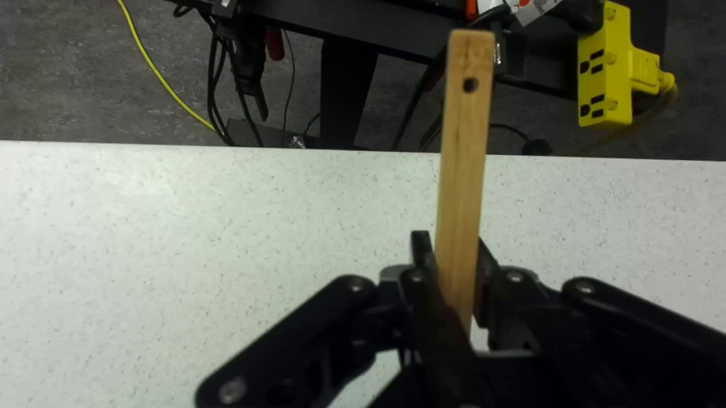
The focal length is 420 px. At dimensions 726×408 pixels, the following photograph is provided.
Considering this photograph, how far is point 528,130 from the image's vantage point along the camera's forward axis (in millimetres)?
1284

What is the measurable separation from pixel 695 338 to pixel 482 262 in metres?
0.057

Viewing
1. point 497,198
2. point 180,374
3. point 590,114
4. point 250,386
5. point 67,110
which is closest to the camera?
point 250,386

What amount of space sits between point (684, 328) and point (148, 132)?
1.258 meters

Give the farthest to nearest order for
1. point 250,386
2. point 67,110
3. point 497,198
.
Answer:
1. point 67,110
2. point 497,198
3. point 250,386

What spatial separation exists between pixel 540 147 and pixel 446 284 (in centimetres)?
56.4

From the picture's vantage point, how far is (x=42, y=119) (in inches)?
43.84

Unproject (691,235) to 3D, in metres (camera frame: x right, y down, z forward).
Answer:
(0.276, 0.026, 0.351)

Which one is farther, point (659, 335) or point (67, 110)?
point (67, 110)

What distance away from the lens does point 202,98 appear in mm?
1165

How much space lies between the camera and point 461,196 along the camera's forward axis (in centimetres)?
13.2

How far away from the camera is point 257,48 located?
414 mm

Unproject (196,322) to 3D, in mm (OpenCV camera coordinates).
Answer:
(-119, 84, 296)

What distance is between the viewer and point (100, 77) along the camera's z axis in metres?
1.142

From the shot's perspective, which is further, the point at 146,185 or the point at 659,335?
the point at 146,185

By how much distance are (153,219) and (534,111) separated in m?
1.243

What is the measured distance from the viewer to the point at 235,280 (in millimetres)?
303

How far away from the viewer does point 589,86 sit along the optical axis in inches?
14.29

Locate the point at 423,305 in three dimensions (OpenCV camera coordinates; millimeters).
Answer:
(15, 25, 105)

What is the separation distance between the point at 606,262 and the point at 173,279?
33.7 centimetres

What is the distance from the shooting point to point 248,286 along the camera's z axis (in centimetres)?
30.4

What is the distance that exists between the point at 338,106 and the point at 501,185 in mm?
444

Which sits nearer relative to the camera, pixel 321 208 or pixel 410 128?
pixel 321 208
